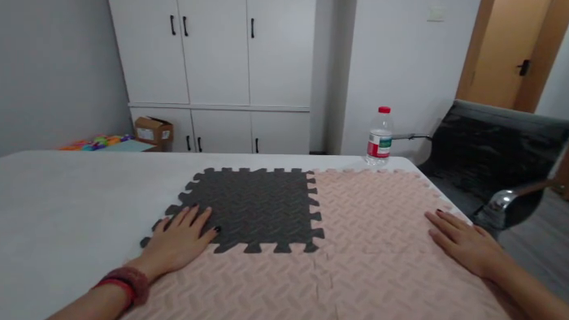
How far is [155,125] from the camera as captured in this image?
150.2 cm

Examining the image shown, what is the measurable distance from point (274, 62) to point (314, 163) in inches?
35.51

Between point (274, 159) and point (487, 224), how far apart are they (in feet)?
2.224

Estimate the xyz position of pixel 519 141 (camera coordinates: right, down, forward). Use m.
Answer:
(0.932, -0.089, 0.958)

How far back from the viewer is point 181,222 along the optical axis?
528 mm

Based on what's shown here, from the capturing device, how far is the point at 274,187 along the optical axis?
2.177 feet

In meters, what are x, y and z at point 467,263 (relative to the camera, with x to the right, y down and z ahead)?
(0.280, 0.200, 0.438)

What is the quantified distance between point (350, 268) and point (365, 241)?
0.067 meters

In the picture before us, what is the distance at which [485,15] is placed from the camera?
1006 mm

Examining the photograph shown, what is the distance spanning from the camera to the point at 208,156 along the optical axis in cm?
84.9

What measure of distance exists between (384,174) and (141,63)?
1.540 metres

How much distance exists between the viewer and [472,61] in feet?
3.985

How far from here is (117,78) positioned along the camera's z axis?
1474 millimetres

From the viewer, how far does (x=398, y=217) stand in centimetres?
55.4

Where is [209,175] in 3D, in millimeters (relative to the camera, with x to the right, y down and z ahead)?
(-195, 48, 726)

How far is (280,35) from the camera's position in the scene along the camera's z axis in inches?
46.29
